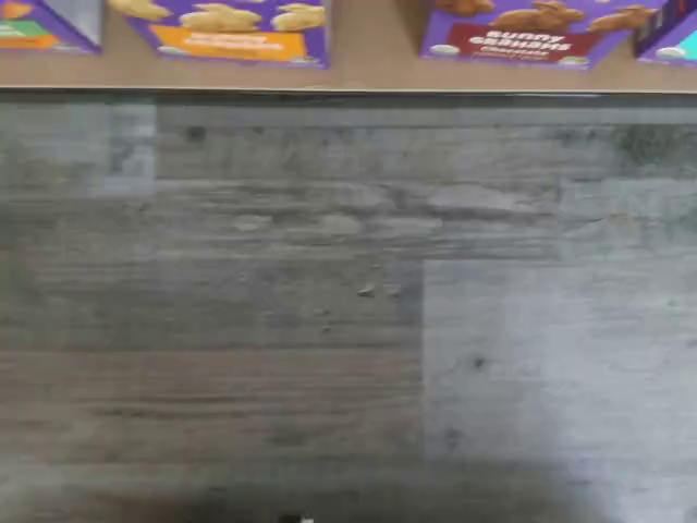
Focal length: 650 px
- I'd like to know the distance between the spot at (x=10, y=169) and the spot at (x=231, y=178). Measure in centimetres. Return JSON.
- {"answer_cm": 20.2}
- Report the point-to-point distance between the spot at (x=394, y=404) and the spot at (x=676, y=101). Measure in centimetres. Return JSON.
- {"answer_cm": 38.2}
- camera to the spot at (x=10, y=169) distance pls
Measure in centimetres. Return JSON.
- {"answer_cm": 60.6}
